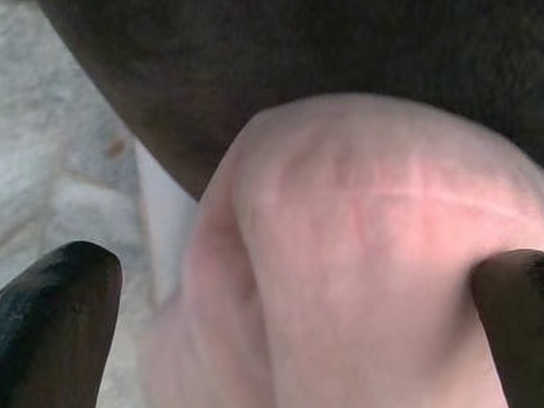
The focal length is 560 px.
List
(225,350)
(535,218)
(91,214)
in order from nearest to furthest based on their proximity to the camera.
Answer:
1. (535,218)
2. (225,350)
3. (91,214)

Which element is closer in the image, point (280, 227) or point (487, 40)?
point (280, 227)

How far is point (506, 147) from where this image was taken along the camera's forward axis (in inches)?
4.77

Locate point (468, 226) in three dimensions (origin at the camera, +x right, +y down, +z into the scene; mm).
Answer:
(34, 4, 97)

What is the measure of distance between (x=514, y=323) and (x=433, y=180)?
2.7cm

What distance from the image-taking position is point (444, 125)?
11.2 centimetres

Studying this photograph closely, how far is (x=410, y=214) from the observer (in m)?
0.093

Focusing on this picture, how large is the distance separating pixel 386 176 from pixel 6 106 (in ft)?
1.588

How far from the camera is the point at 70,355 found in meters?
0.073

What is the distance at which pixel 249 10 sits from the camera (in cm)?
13.6

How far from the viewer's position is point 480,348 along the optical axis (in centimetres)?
10.0

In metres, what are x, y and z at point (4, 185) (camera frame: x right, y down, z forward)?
(-0.233, -0.016, 0.474)

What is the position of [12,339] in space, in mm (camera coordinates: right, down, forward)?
(-31, 16, 64)

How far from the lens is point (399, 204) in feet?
0.306

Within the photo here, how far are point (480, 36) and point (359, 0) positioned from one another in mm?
27

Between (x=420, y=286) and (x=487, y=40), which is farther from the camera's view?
(x=487, y=40)

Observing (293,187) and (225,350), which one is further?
(225,350)

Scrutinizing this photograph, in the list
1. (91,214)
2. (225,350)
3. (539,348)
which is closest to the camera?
(539,348)

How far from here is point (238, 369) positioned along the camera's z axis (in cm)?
12.6

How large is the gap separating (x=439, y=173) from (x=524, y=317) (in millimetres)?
28

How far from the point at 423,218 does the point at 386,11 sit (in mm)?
52

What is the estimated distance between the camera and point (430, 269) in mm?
94
